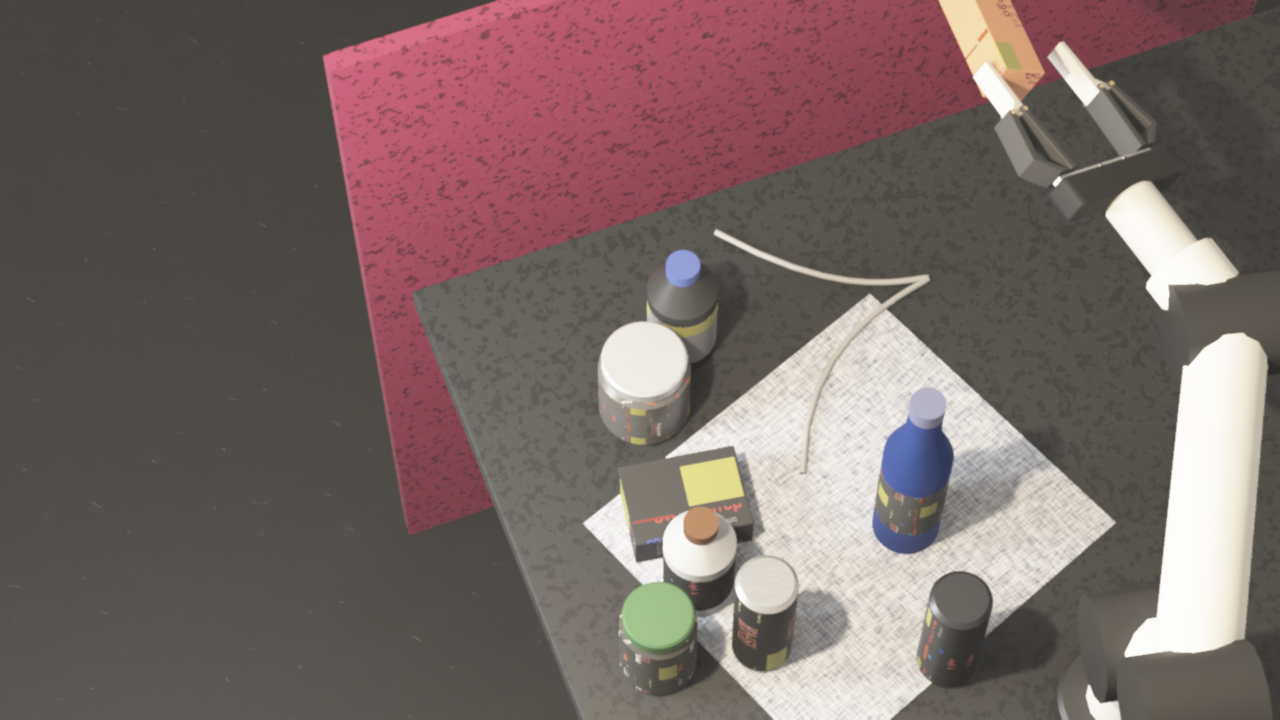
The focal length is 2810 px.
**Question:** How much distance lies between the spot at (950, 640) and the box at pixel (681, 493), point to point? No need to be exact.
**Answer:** About 0.3 m

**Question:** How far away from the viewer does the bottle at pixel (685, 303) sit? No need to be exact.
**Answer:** About 2.5 m

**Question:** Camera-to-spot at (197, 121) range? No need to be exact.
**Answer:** About 3.8 m

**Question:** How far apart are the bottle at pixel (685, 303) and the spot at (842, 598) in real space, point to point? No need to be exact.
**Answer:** About 0.3 m

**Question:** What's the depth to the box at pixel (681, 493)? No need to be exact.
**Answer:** About 2.5 m

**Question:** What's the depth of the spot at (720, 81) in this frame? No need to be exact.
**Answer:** About 2.9 m

